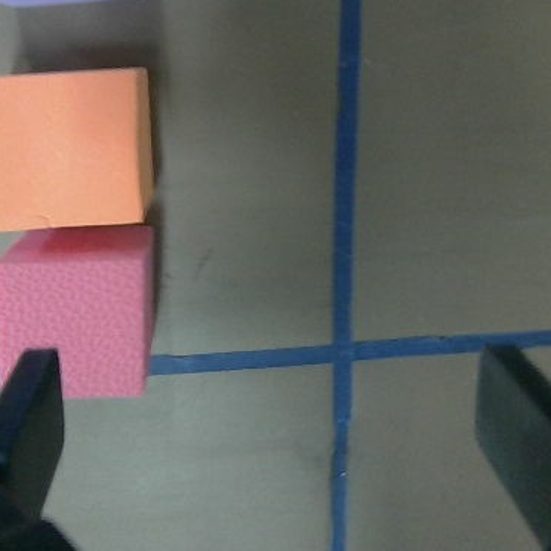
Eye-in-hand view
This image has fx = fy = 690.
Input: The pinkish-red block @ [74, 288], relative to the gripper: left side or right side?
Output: left
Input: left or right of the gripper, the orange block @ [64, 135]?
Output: left
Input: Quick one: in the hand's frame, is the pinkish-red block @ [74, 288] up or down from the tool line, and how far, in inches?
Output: 1.0in down
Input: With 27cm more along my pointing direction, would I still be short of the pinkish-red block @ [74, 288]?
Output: no
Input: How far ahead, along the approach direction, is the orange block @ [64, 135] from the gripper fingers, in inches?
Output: 4.4in
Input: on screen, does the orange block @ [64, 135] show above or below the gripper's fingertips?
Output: above
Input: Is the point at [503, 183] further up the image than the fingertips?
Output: yes
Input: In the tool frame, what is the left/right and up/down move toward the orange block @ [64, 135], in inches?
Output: 2.9in left, 1.5in up
